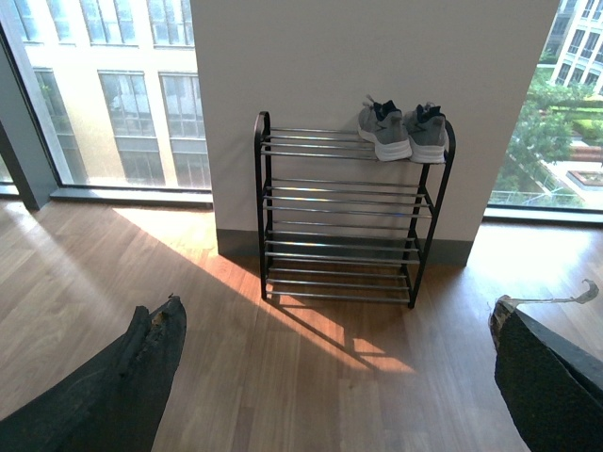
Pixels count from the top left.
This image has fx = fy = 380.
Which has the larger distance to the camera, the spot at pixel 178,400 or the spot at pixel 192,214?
the spot at pixel 192,214
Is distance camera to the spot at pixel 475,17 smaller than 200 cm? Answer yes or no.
yes
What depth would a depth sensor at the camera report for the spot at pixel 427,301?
about 110.1 cm
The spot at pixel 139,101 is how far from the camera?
about 146.7 cm
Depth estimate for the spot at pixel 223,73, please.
about 99.4 cm
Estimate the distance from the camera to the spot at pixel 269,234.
about 121.1 cm
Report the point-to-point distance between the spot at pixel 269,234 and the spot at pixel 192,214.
about 47.9 cm
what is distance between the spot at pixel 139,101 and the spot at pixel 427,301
about 128.7 cm
